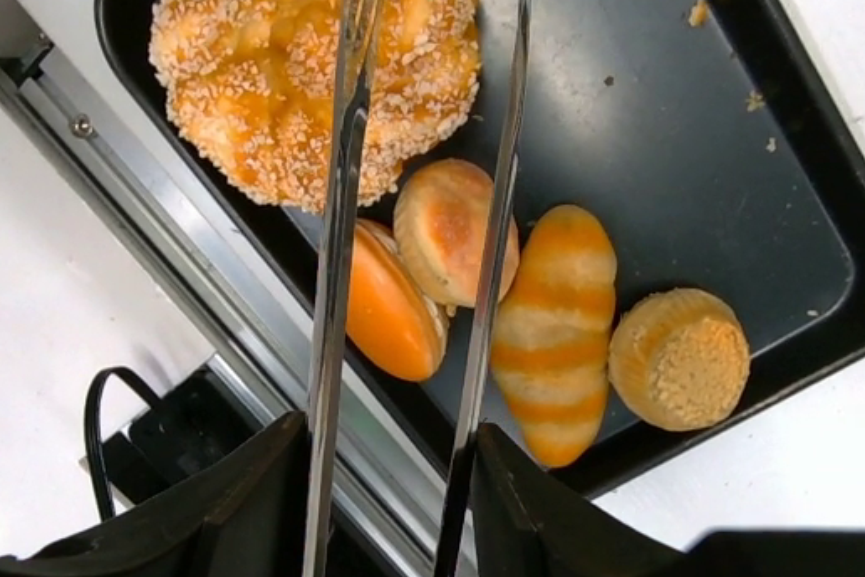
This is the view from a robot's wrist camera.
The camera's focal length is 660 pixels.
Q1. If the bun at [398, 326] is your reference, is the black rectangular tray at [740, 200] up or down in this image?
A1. up

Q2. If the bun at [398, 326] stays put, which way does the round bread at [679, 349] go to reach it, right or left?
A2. left

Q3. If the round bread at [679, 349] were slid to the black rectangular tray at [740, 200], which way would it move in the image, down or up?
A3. up

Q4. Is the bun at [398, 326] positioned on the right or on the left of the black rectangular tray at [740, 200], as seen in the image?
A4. left

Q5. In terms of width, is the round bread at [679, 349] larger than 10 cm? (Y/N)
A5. N

